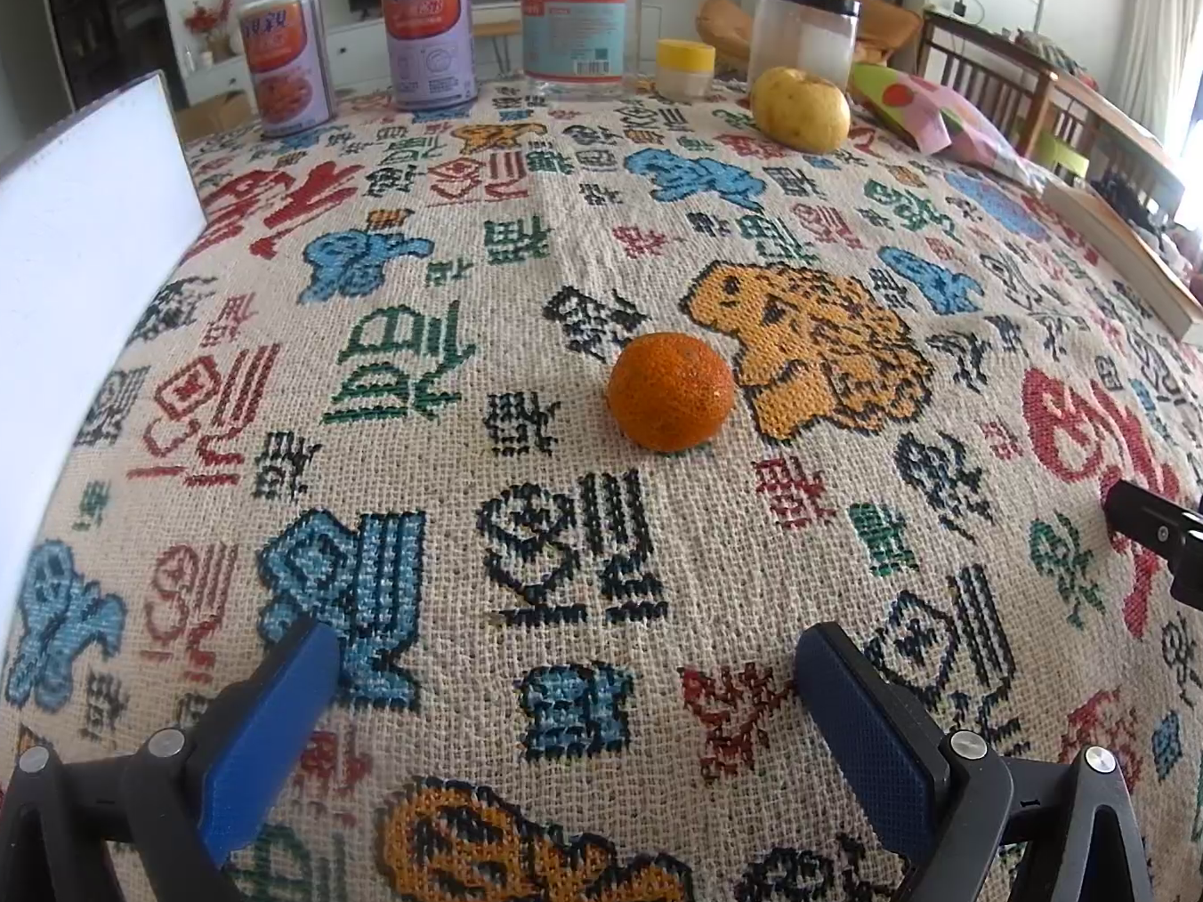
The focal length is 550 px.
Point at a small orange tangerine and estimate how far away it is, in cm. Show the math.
Position in the image: (671, 390)
Edges: (615, 363), (724, 420)
Size in the image = sqrt((724 - 615)**2 + (420 - 363)**2) = 123 px
Actual size ~ 3.1 cm
Depth = focal length * actual size / size in the image = 550 * 3.1 / 123 = 13.9 cm
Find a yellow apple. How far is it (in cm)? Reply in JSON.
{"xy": [800, 108], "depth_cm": 26.4}
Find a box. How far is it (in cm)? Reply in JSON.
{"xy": [222, 112], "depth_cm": 175.5}
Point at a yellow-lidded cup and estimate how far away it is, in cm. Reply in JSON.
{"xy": [682, 64], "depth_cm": 32.4}
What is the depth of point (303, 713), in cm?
8.8
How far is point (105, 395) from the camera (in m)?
0.162
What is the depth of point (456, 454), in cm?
14.4
